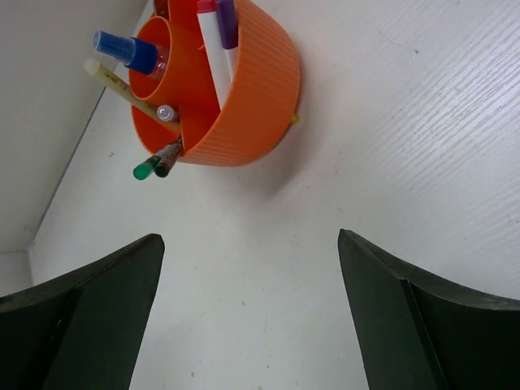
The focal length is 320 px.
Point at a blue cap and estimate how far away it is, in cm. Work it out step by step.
Location: (136, 53)
Edges: (120, 61), (129, 38)
Span in the image = √((129 − 120)² + (61 − 38)²) = 25 px
Physical span ≈ 1.7 cm
Distance from the camera = focal length × physical span ÷ span in the image = 320 × 1.7 ÷ 25 = 21.8 cm
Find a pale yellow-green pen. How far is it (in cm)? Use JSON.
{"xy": [94, 68], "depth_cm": 23.2}
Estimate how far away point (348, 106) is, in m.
0.263
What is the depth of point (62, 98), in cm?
58.2
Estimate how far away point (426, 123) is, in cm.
22.3
